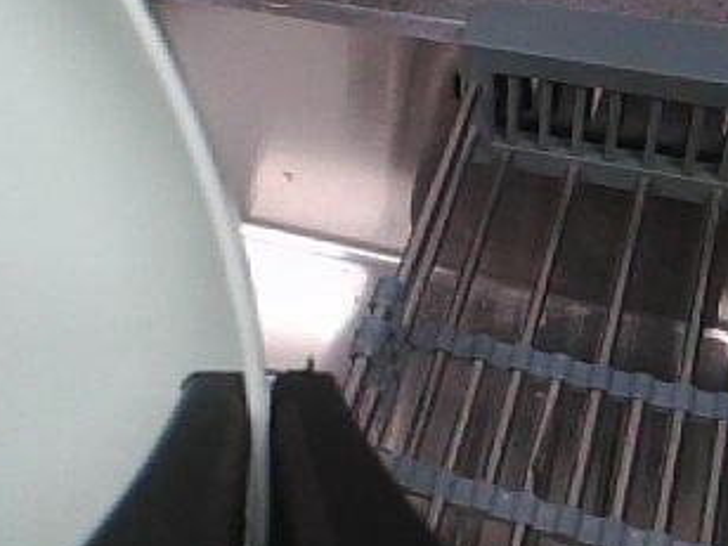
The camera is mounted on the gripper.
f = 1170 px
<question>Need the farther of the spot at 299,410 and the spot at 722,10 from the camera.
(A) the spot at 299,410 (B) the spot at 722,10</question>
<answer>(B)</answer>
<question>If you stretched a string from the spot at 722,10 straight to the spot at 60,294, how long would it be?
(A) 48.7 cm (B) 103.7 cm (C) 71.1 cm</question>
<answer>(A)</answer>
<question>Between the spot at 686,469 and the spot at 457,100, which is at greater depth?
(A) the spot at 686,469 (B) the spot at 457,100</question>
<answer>(B)</answer>
